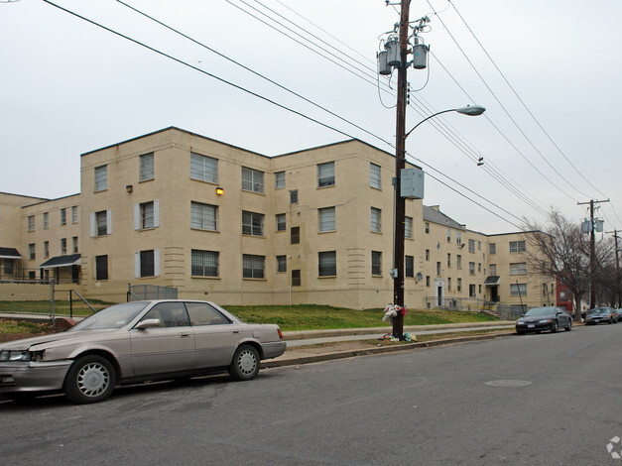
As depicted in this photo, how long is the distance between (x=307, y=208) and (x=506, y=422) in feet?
96.8

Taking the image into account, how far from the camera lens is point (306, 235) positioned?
35534mm

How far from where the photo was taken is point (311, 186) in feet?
116

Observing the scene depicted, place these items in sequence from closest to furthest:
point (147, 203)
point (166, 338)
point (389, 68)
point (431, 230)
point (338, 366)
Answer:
point (166, 338), point (338, 366), point (389, 68), point (147, 203), point (431, 230)

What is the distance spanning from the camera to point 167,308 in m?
9.05

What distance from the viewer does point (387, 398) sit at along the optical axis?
8009 mm

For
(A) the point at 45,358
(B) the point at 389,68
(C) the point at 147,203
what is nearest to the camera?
(A) the point at 45,358

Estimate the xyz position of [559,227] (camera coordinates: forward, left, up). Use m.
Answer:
(43.54, -19.42, 0.43)

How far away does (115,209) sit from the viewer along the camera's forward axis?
3276 centimetres

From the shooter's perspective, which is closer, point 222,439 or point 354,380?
point 222,439

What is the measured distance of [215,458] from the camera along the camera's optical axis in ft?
16.5

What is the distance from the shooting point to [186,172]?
101 ft

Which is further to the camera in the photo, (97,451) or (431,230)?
(431,230)

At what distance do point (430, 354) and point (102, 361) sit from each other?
9512 millimetres

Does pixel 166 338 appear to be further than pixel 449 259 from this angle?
No

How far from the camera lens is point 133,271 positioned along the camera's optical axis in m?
31.4

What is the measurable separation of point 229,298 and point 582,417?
90.3 ft

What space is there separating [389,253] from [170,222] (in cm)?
1425

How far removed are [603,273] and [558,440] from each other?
4889cm

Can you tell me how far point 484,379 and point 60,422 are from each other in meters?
6.82

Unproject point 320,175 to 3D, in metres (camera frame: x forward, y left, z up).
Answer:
(35.43, -0.63, 3.61)

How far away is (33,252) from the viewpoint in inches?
1923

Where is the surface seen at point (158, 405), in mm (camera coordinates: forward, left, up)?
(7681, 2093, -2358)
